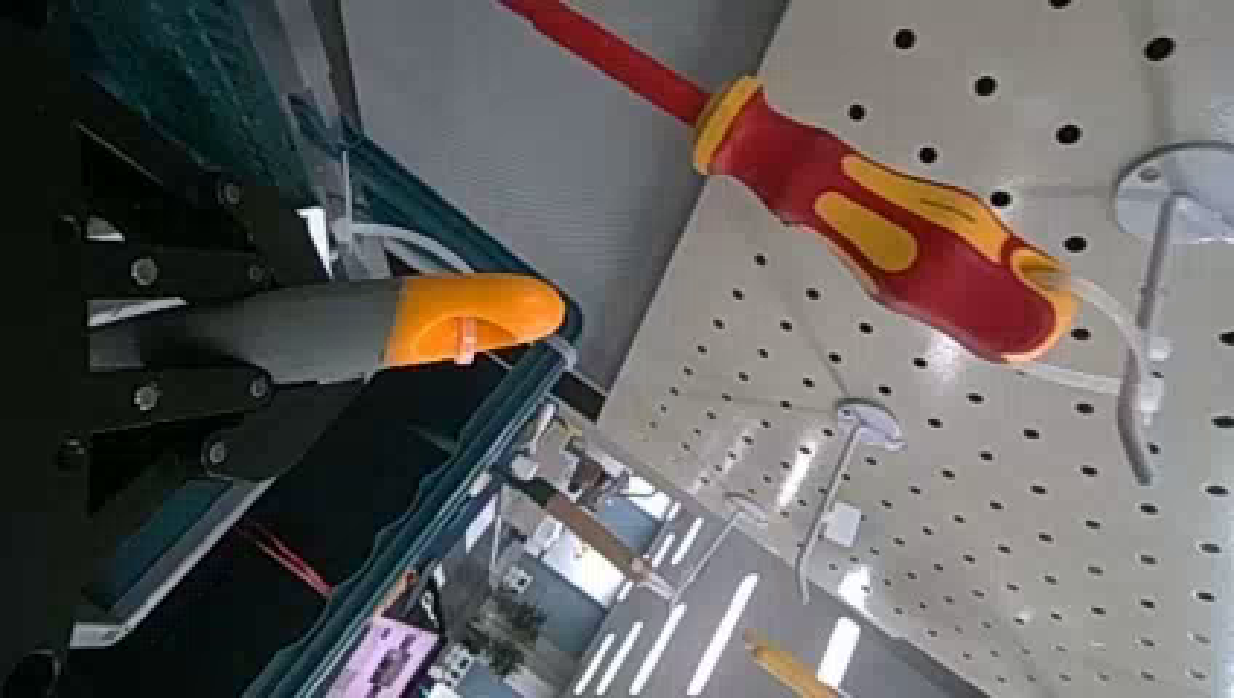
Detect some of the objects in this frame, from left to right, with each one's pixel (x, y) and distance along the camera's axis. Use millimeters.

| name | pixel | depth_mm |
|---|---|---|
| white metal hook | [740, 507] | 487 |
| white metal hook | [865, 423] | 335 |
| red yellow screwdriver | [935, 254] | 143 |
| white metal hook | [1183, 193] | 184 |

